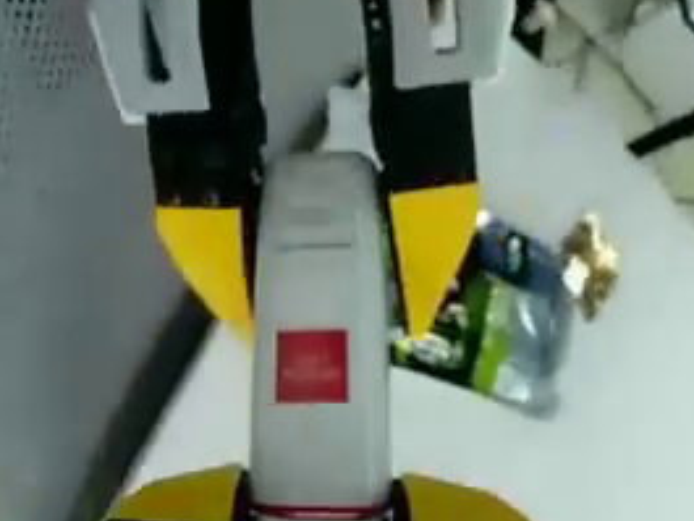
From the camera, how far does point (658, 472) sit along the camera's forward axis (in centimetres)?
38.7

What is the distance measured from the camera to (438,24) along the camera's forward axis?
0.348 ft

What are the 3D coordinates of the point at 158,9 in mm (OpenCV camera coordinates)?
(-39, -52, 102)

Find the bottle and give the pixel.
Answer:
(318,352)

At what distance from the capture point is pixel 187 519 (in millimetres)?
83

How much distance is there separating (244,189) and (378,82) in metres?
0.038

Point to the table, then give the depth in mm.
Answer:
(682, 480), 403 mm

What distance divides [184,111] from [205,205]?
0.071ft

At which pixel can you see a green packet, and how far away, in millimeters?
(498, 325), 331 millimeters

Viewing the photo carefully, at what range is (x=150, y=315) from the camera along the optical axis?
249mm

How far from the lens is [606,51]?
177.5 centimetres

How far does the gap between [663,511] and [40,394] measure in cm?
46.5

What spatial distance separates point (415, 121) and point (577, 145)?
35.7cm

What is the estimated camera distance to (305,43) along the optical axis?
0.314 m

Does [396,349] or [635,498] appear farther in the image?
[635,498]

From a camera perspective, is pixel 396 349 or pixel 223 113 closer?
pixel 223 113

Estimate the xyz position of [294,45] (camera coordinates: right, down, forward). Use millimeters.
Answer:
(-30, -127, 310)

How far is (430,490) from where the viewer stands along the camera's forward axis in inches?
3.99

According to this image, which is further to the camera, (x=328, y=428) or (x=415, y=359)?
(x=415, y=359)

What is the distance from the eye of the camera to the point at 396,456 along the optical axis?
0.931 feet
